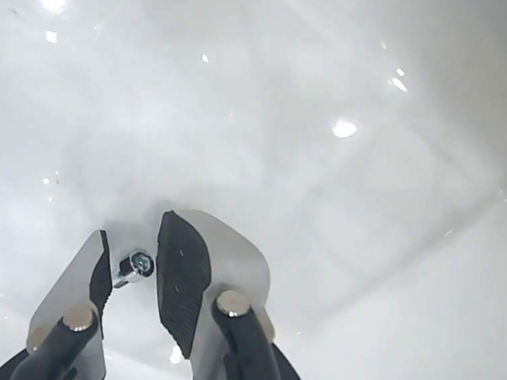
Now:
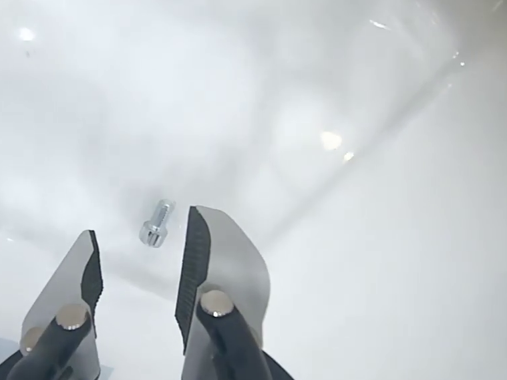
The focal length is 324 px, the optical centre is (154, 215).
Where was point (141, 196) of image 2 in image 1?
hidden
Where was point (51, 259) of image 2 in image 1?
hidden
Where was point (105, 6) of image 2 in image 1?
[141, 133]
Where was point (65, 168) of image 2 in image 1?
hidden
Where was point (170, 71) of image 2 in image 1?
[207, 190]
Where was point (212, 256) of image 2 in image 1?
moved
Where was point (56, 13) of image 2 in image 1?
[90, 140]
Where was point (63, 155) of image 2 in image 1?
hidden
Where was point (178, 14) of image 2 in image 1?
[218, 141]
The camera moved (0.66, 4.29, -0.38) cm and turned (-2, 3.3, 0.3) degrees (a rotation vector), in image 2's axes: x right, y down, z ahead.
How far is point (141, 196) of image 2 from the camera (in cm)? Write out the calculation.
Same point in image 1: hidden, so can't triangulate
Depth ≈ 16.2 cm
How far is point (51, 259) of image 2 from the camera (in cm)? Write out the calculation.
Same point in image 1: hidden, so can't triangulate
Depth ≈ 19.1 cm
